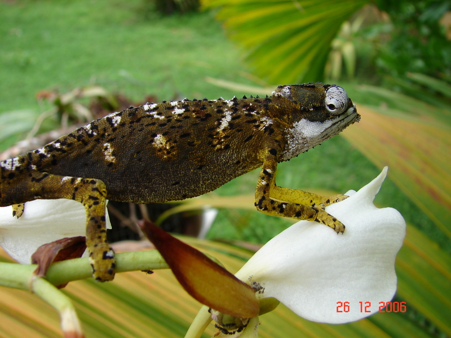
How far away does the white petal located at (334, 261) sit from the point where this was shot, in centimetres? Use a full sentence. The depth of the white petal located at (334, 261) is 16.9 cm.
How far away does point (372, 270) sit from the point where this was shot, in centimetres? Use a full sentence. The depth of point (372, 270) is 16.8 cm.
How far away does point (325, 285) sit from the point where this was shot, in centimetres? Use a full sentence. The depth of point (325, 285) is 16.9 cm.
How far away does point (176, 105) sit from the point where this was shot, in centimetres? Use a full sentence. The depth of point (176, 105) is 22.5 cm.
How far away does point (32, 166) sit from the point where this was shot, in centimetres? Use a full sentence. The depth of point (32, 166) is 21.5 cm.
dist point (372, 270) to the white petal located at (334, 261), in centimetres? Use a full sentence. The estimated distance from the white petal located at (334, 261) to point (372, 270) is 1.1 cm.
